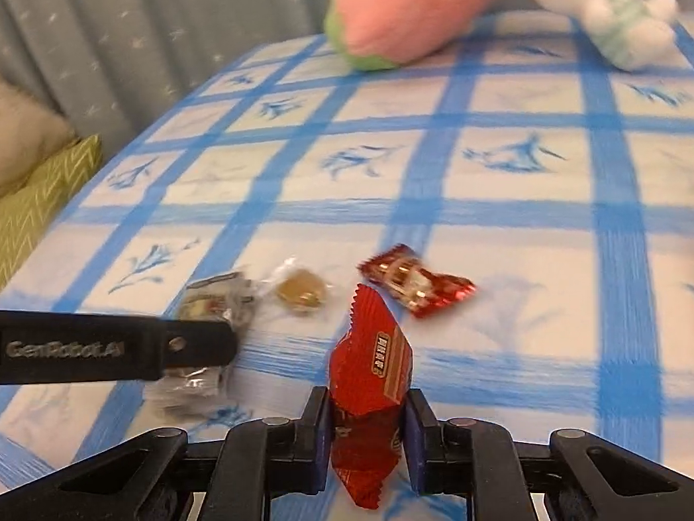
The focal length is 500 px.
1. Need the red snack packet at pixel (x=373, y=356)'s length. Report lengths in cm.
In real life, the red snack packet at pixel (x=373, y=356) is about 6.1 cm long.
2. Looking at the picture, what's the actual width of the red snack packet at pixel (x=373, y=356)? Report lengths in cm.
The width across the red snack packet at pixel (x=373, y=356) works out to 1.8 cm.
3. distance from camera to the red snack packet at pixel (x=373, y=356)? Report lengths in cm.
The camera depth at the red snack packet at pixel (x=373, y=356) is 13.0 cm.
